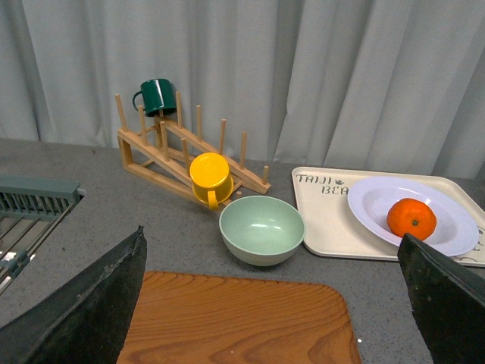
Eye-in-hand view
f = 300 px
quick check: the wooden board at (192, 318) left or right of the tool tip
left

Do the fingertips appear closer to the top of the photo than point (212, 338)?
yes

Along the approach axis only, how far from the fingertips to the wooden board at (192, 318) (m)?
0.169 metres

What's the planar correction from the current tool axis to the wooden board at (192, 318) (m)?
left by 0.072 metres / down by 0.270 metres

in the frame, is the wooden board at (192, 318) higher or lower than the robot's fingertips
lower

